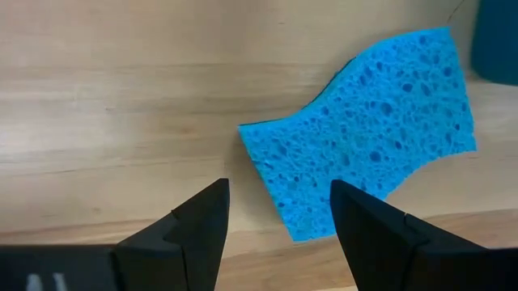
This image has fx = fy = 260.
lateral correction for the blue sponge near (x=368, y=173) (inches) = 1.7 right
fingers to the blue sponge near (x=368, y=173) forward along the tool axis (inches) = 0.7
